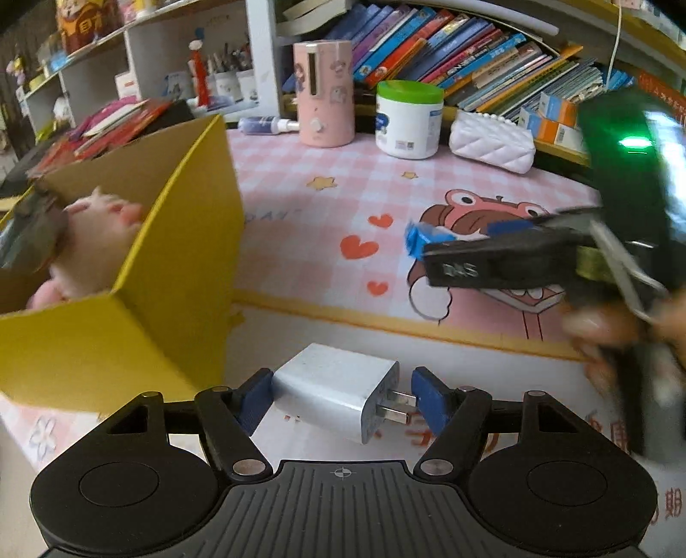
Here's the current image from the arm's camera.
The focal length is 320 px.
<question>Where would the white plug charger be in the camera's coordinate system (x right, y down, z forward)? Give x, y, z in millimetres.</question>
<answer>[-1, 39, 126]</answer>
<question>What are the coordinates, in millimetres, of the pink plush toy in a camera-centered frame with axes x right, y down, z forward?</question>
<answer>[-163, -46, 167]</answer>
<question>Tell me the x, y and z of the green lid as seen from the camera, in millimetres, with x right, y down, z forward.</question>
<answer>[67, -267, 349]</answer>
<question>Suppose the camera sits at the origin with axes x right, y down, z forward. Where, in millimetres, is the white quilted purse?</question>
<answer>[196, -214, 365]</answer>
